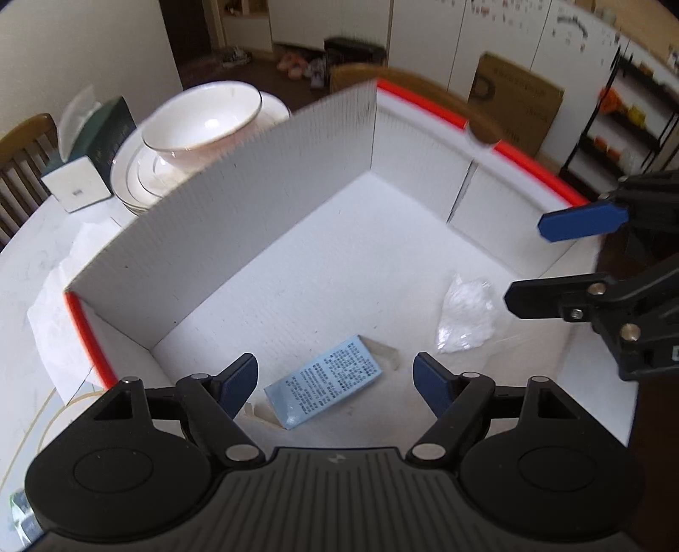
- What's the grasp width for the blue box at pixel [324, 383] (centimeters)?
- 3 centimetres
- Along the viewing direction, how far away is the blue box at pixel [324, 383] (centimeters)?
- 19 centimetres
